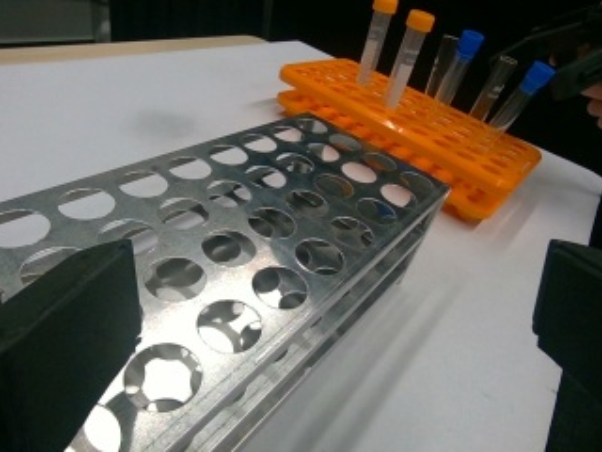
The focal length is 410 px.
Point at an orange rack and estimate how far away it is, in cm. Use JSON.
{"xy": [475, 157], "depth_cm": 33.7}
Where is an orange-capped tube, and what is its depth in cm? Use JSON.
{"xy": [369, 57], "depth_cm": 39.4}
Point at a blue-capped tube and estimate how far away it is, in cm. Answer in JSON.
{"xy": [540, 70], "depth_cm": 28.9}
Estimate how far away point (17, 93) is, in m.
0.339
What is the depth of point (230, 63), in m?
0.520
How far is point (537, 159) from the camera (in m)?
0.369
